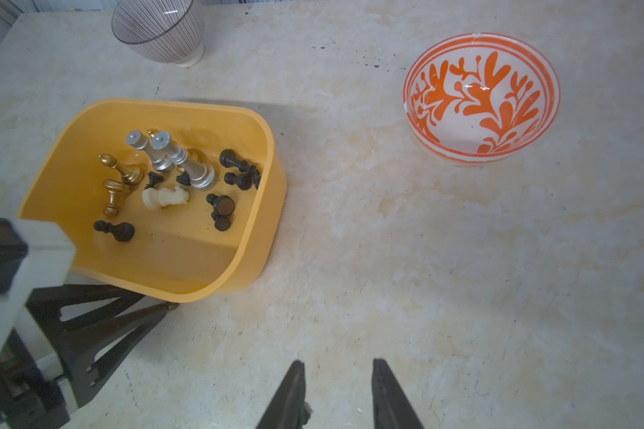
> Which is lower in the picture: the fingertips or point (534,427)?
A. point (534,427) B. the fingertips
A. point (534,427)
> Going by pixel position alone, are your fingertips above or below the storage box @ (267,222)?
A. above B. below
B. below
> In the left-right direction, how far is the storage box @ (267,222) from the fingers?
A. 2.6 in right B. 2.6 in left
B. 2.6 in left
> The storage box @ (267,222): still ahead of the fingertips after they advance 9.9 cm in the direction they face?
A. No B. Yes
B. Yes
